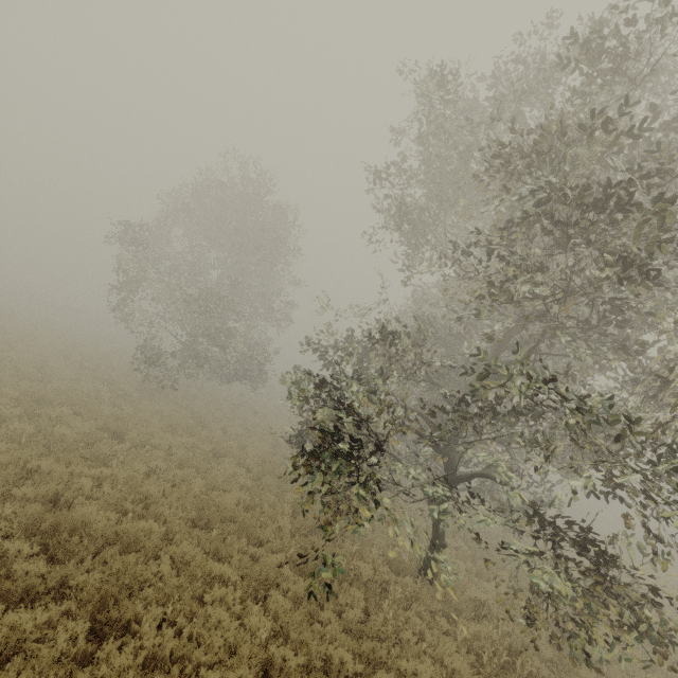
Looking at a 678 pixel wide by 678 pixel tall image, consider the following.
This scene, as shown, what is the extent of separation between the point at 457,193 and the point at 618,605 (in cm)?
1166

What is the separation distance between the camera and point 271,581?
23.1 feet

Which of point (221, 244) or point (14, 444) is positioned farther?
point (221, 244)

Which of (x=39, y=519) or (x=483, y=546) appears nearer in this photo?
(x=39, y=519)

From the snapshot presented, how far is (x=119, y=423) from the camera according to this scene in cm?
1341

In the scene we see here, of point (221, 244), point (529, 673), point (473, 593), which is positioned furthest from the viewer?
point (221, 244)

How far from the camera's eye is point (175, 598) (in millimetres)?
5605

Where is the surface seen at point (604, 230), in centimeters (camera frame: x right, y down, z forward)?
(435, -178, 556)

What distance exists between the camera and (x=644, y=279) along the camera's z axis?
195 inches

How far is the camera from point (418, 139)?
36.2 feet

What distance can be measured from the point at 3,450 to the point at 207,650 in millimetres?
7445

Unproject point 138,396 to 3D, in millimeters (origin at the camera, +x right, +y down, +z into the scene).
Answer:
(-10521, 3026, 17766)

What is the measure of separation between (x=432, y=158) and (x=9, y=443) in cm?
1431

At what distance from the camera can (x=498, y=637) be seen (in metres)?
7.97

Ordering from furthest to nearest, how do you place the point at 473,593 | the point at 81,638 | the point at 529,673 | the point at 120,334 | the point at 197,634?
the point at 120,334 → the point at 473,593 → the point at 529,673 → the point at 197,634 → the point at 81,638

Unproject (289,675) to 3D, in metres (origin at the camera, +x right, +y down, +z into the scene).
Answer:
(-0.77, 5.26, 5.30)

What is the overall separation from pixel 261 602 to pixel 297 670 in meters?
1.44

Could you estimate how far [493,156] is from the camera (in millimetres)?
6273

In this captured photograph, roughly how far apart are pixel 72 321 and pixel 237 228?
33732 mm

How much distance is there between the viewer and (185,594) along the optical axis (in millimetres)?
6148

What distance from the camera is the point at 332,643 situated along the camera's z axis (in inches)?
248

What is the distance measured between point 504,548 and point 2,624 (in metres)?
7.68

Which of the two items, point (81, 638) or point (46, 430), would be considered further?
point (46, 430)
